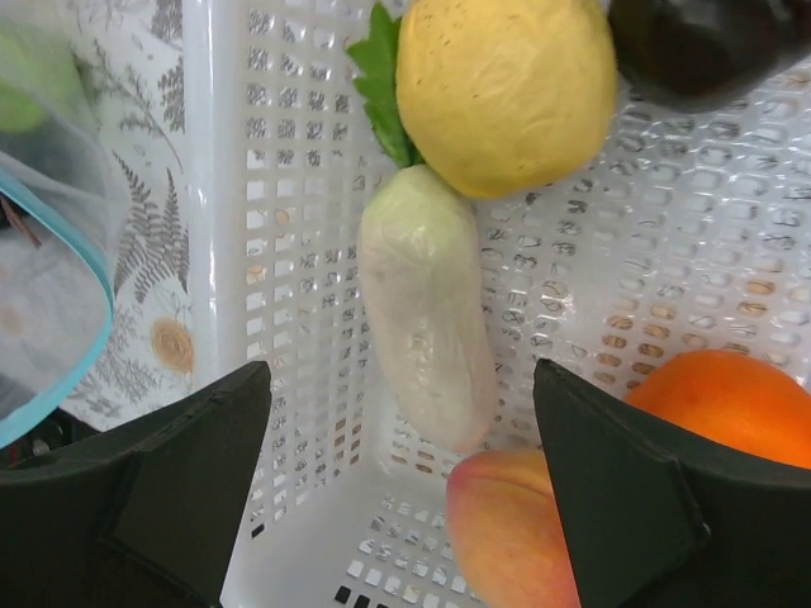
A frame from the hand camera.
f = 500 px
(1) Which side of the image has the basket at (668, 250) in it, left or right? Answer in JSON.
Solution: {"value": "right"}
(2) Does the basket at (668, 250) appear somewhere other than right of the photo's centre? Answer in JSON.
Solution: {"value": "no"}
